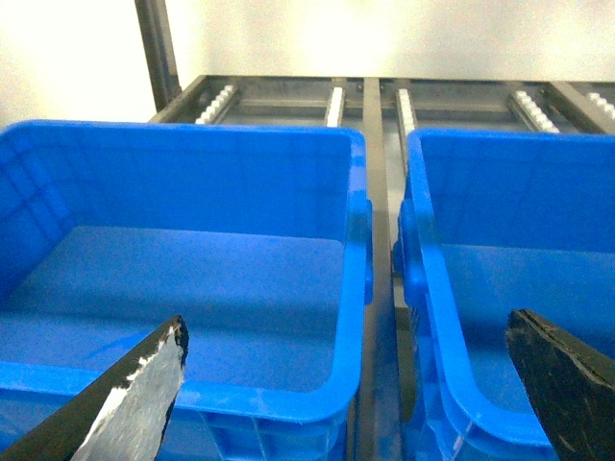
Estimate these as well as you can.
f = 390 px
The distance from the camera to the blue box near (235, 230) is 0.528 metres.
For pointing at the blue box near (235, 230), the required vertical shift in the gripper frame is down.
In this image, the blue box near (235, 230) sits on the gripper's left.
